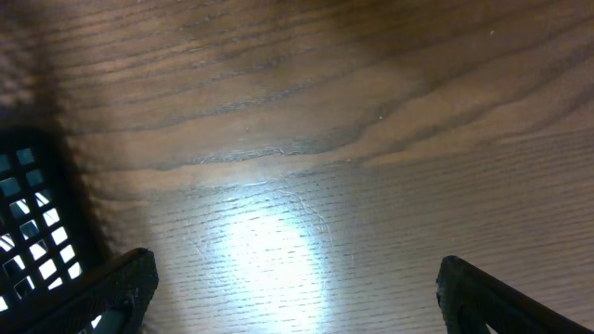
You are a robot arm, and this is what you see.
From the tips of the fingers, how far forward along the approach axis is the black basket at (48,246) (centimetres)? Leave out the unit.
6.1
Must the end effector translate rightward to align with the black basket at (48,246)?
No.
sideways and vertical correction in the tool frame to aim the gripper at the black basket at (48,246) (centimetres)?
13.9 left / 4.0 down
